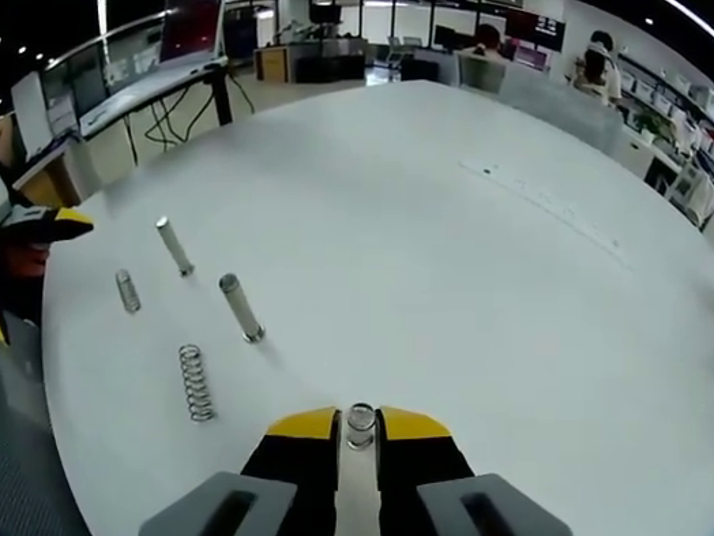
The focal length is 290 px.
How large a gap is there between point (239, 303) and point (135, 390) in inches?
4.51

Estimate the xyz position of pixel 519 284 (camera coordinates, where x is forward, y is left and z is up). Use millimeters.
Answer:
(230, -146, -13)

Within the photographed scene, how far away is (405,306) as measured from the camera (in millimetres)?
212

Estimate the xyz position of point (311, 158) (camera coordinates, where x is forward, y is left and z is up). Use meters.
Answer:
(0.380, 0.062, 0.153)

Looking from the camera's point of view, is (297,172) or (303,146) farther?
(303,146)

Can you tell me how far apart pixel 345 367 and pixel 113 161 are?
3.486 meters

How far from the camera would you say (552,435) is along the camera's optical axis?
5.40 inches

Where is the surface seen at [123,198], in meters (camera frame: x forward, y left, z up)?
(0.337, 0.368, 0.117)

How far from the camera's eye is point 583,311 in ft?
0.686

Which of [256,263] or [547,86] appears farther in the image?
[547,86]

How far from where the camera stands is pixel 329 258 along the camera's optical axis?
0.803ft

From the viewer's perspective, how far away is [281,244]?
10.09 inches

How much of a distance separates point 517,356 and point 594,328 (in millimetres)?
105

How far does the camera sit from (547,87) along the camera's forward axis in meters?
0.726

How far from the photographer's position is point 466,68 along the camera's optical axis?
5.739 ft

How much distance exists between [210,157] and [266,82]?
501.1 cm

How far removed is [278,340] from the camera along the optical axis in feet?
0.622

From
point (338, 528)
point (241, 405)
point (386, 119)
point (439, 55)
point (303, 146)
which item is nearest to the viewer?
point (338, 528)

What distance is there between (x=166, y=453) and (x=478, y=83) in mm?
2480

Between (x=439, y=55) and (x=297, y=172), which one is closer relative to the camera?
(x=297, y=172)

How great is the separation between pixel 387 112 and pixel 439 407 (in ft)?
1.891

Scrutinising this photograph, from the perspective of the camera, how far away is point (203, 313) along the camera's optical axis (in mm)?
202

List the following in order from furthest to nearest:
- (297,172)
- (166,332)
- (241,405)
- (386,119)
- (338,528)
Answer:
(386,119) > (297,172) > (166,332) > (241,405) > (338,528)
